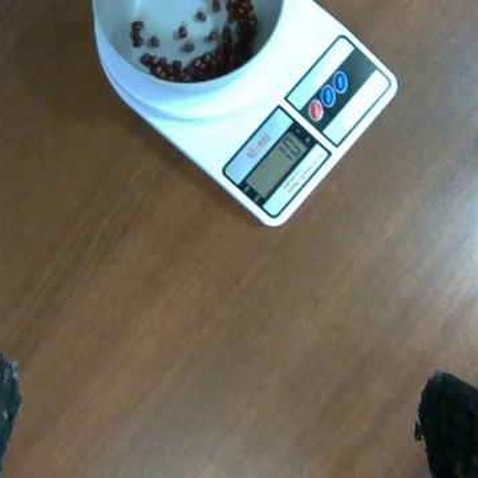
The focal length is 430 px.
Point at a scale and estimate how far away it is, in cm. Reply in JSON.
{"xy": [266, 130], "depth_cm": 32.7}
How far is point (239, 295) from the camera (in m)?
0.344
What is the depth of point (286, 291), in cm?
34.3
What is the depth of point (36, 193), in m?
0.350
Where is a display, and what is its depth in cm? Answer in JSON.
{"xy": [276, 165], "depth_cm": 32.9}
